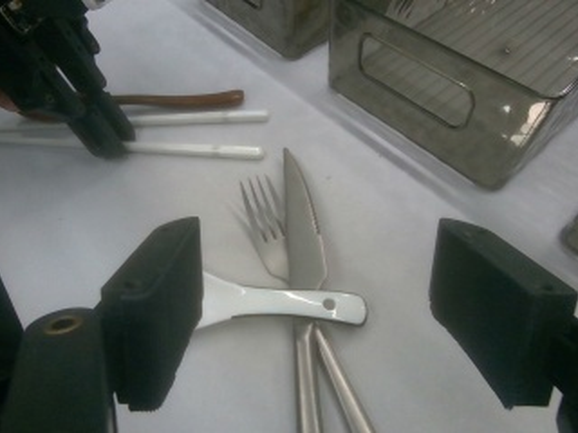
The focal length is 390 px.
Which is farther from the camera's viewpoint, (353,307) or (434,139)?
(434,139)

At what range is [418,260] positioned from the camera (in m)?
0.226

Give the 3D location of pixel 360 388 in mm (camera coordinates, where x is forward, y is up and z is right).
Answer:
(191, -84, 35)

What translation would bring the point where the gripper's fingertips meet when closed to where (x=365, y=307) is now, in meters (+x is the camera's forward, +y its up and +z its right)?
(0.091, -0.040, 0.033)

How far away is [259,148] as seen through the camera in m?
0.277

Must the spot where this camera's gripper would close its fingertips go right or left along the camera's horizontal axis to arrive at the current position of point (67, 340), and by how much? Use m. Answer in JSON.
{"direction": "left", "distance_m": 0.041}

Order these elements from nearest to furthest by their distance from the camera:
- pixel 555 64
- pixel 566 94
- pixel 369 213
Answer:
pixel 566 94, pixel 369 213, pixel 555 64

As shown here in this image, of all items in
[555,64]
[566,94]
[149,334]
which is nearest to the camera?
[149,334]

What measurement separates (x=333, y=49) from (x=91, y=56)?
0.543ft

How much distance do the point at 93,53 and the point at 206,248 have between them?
0.508 feet

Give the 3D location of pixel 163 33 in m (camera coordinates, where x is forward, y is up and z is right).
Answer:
(0.366, 0.172, -0.118)

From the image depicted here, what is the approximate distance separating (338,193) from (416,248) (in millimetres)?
59

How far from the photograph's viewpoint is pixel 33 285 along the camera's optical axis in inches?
9.17

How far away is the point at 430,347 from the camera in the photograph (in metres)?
0.200

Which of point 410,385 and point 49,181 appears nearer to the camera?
point 410,385

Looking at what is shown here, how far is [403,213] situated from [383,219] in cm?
1.3

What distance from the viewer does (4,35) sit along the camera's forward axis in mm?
195

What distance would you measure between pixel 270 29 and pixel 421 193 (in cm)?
18.8

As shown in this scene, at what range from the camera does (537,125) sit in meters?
0.199

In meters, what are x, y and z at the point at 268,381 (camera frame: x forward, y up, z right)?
(0.195, -0.083, -0.010)

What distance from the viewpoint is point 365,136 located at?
28.0 cm

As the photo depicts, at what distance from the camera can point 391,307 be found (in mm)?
212

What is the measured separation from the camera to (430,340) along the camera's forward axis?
202mm

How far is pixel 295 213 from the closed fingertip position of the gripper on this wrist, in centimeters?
12.4

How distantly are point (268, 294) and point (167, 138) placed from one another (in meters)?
0.157

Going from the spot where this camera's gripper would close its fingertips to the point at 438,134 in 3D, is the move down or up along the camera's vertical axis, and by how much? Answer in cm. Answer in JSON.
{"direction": "up", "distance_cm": 5.8}

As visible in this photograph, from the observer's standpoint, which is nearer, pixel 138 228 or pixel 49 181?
pixel 138 228
